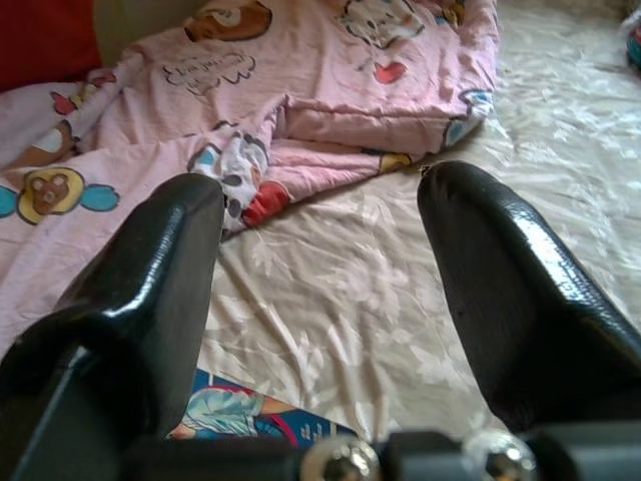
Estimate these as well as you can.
### Can you tell how far the spot at pixel (173, 30) is from the camera (cm)? Use a full sentence.
From the look of it, the spot at pixel (173, 30) is 79.0 cm from the camera.

### Please compare the spot at pixel (405, 65) and the spot at pixel (362, 258) and say which is nearer to the camera. Use a full sentence.
Between the spot at pixel (405, 65) and the spot at pixel (362, 258), the lens is nearest to the spot at pixel (362, 258).

### Find the depth of the spot at pixel (279, 256). Answer in cm. Use a full sentence.
The spot at pixel (279, 256) appears at a camera distance of 46.6 cm.

### Where along the depth axis is the spot at pixel (110, 147), counting from the camera (cm)? Use a full sentence.
The distance between the camera and the spot at pixel (110, 147) comes out to 51.5 cm.

### Is the spot at pixel (352, 148) further back in the scene than the spot at pixel (547, 122)? Return a boolean.
False

### Let me check the distance from the spot at pixel (405, 65) to the spot at pixel (547, 122). Answer in cm. Use a full sentence.
From the spot at pixel (405, 65) to the spot at pixel (547, 122) it is 26.5 cm.

